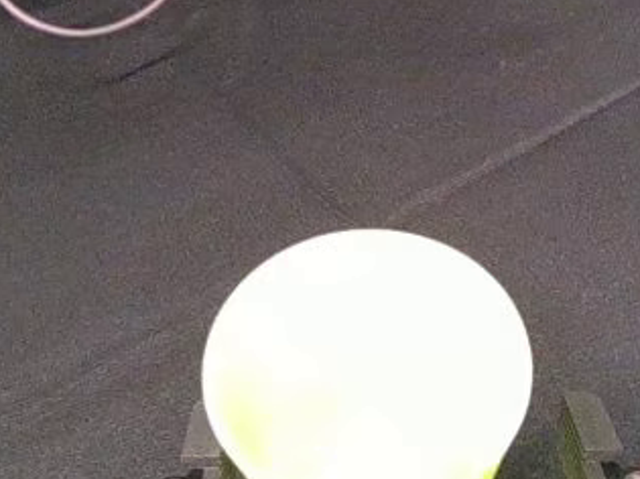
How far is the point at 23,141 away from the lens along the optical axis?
13.26 inches

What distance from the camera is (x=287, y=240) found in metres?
0.289

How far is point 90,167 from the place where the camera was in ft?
1.056

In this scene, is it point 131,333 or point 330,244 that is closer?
point 330,244

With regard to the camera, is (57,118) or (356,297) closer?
(356,297)

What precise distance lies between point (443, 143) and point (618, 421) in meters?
0.128

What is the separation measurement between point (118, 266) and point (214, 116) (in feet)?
0.274

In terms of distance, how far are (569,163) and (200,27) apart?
188 millimetres

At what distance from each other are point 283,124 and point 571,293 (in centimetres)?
13.5

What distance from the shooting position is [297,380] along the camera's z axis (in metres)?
0.186

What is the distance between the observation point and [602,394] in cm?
23.9

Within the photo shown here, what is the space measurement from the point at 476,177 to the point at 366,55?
0.089 m

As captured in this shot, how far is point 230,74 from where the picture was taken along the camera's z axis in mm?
356

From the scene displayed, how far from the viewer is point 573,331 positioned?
254 mm

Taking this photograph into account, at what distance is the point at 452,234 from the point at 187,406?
0.107 metres

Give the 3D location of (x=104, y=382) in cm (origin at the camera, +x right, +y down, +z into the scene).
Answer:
(-6.7, 4.4, 25.7)

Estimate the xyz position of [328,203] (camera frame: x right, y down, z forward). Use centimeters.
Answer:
(0.3, -1.4, 29.9)

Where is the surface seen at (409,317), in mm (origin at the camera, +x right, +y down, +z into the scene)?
(20, 17, 181)

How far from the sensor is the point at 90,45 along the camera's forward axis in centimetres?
37.8

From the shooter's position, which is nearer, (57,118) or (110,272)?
(110,272)

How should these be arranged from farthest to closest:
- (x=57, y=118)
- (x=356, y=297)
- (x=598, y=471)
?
(x=57, y=118) → (x=356, y=297) → (x=598, y=471)

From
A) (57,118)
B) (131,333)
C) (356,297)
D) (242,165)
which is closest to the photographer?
(356,297)

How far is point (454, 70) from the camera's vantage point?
344mm
